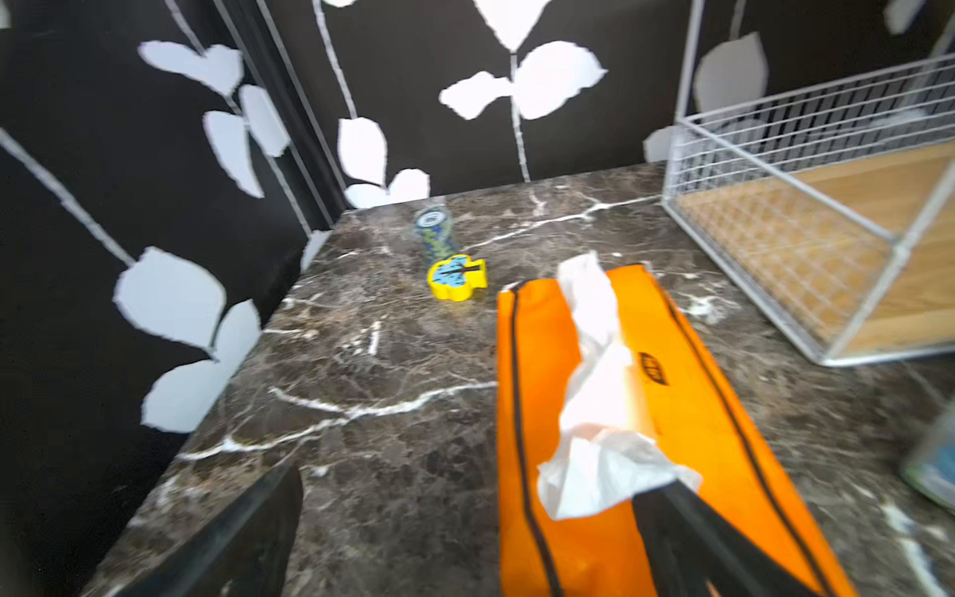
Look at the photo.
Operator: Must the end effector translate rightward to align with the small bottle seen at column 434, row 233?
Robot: No.
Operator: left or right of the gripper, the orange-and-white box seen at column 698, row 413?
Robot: Right.
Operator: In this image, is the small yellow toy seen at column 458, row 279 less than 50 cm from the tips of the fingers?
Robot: Yes.
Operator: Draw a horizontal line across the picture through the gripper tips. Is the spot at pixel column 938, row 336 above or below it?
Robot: Above.
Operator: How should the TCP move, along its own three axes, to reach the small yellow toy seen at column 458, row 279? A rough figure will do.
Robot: 1 cm left, 4 cm down and 22 cm forward.
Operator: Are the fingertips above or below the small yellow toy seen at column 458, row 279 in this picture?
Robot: Below.
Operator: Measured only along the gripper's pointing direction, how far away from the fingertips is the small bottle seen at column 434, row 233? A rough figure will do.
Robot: 24 cm.
